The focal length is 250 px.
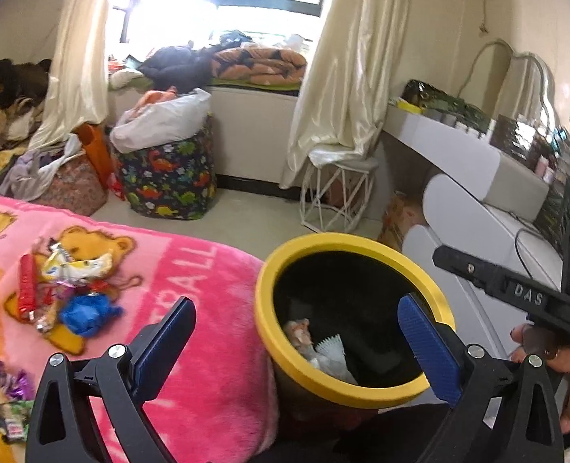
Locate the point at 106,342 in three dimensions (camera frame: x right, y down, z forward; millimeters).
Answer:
(-193, 118, 196)

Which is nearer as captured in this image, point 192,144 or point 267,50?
point 192,144

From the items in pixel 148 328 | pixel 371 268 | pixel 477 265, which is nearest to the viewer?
pixel 148 328

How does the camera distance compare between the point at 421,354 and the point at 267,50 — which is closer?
the point at 421,354

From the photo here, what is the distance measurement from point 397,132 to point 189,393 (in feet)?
3.943

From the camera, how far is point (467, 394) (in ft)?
0.142

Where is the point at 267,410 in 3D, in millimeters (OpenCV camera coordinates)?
(-21, 195, 219)

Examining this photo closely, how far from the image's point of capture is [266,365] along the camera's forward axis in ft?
0.854

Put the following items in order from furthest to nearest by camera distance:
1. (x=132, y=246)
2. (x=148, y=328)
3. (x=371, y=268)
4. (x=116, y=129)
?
(x=116, y=129) > (x=371, y=268) > (x=132, y=246) > (x=148, y=328)

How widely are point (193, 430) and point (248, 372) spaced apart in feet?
0.298

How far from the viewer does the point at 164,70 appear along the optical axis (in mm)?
1089

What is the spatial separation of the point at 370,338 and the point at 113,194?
5.216ft

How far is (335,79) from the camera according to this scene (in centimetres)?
104.7

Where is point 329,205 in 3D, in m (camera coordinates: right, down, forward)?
(0.279, -0.166, 1.540)

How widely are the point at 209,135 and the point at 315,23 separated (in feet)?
4.659

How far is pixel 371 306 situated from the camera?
0.410 meters

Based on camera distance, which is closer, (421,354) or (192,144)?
(421,354)

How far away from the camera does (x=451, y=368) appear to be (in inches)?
2.33

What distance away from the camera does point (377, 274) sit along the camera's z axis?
0.392 metres

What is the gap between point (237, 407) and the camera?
0.638 ft

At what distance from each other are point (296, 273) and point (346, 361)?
0.242 metres

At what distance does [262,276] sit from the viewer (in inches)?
11.40

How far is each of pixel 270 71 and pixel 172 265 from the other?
49.00 inches
